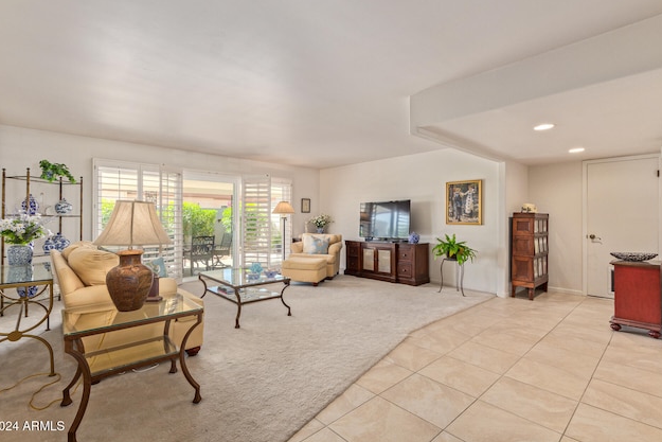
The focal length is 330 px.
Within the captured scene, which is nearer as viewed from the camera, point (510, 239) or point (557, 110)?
point (557, 110)

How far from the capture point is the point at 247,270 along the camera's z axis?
14.8 ft

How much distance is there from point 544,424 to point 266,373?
1.83 m

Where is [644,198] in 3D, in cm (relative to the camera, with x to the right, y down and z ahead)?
(436, -31, 457)

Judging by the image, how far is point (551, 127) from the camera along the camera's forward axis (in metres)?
3.26

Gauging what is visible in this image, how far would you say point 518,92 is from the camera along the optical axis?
2.51 meters

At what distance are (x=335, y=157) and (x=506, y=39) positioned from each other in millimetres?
4289

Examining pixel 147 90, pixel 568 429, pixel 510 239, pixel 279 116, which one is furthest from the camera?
pixel 510 239

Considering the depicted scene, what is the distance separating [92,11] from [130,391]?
239 cm

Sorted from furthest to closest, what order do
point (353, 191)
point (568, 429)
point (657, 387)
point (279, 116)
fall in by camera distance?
point (353, 191)
point (279, 116)
point (657, 387)
point (568, 429)

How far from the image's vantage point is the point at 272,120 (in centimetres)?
394

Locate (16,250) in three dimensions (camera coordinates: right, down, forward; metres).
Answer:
(-3.16, 0.30, 3.25)

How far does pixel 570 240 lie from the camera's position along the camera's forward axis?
5.23 metres

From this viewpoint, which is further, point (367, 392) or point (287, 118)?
point (287, 118)

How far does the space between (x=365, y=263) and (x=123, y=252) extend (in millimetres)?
4768

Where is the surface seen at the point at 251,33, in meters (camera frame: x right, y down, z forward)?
(-0.51, -1.20, 2.07)

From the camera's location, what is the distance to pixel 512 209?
513 cm

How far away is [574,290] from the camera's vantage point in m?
5.19

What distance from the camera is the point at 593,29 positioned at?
2055mm

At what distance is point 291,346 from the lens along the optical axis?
2993 mm

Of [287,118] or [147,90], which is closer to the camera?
[147,90]

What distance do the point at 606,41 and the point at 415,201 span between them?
4.09 m

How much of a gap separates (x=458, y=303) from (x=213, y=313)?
3.25 m
